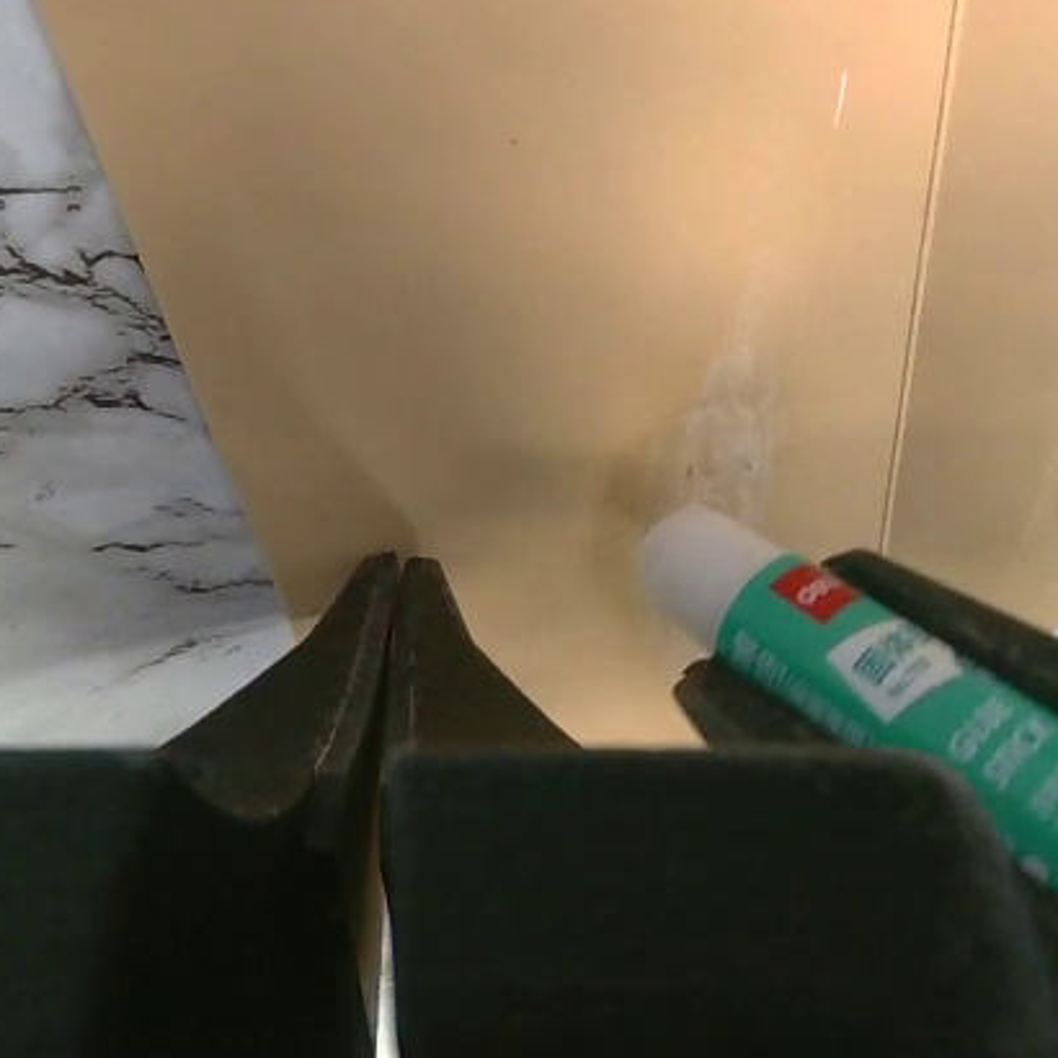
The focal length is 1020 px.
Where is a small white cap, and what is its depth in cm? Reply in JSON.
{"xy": [700, 556], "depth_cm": 14.0}
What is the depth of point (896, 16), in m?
0.135
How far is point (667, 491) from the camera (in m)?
0.168
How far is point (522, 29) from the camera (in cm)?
11.4
